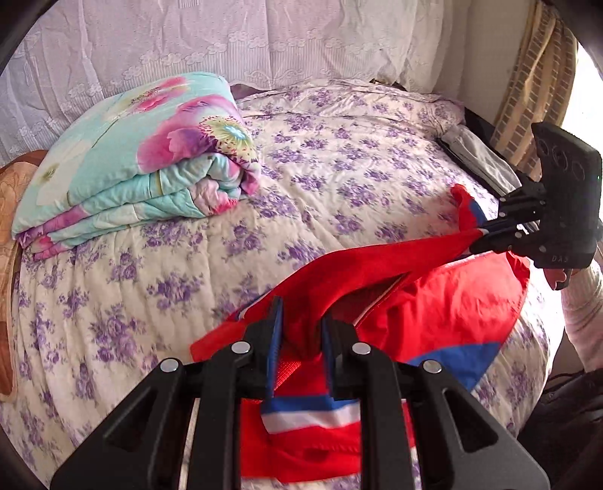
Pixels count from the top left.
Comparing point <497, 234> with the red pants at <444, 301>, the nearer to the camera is point <497, 234>.
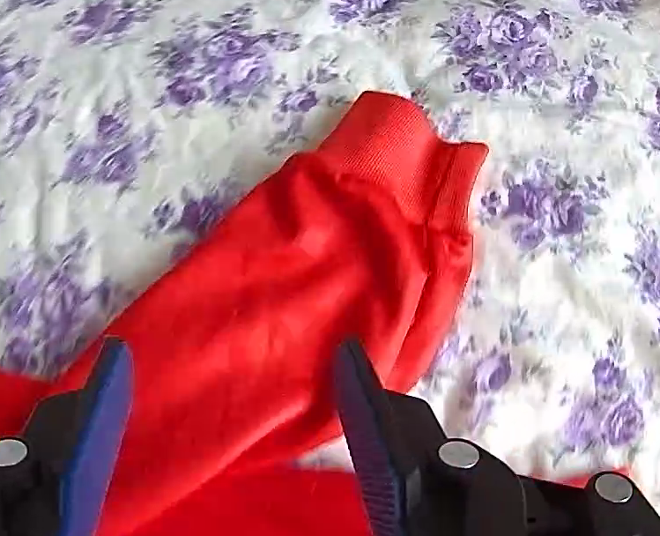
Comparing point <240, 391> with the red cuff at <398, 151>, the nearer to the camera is point <240, 391>.
